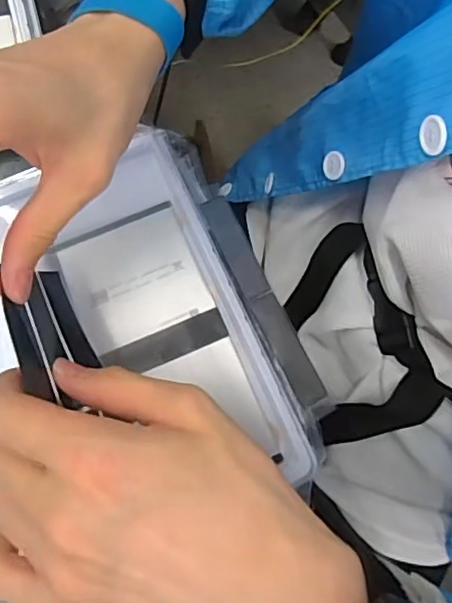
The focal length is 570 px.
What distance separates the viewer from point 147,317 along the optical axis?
1.221ft

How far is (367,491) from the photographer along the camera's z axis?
54.6 centimetres

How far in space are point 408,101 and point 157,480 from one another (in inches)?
8.48

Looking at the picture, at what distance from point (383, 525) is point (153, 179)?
369 millimetres

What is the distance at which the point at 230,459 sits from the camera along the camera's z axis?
0.227m

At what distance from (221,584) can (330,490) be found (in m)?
0.358

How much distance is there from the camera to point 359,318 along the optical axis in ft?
1.508

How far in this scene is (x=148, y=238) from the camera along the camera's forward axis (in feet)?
1.248

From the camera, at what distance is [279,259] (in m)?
0.539

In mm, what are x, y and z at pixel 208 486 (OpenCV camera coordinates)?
(-8, 61, 218)

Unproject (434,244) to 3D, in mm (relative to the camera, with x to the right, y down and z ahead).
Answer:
(102, -32, 295)

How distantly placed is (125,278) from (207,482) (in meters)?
0.182

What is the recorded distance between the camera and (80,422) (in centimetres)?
21.4

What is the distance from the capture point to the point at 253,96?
1.239 meters

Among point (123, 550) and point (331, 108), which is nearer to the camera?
point (123, 550)

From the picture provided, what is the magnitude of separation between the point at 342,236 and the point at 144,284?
180mm

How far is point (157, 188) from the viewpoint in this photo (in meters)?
0.386

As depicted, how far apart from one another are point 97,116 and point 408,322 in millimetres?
281

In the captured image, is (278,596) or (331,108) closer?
(278,596)

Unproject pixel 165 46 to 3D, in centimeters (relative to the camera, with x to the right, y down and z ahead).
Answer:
(-2.9, -12.1, 24.8)
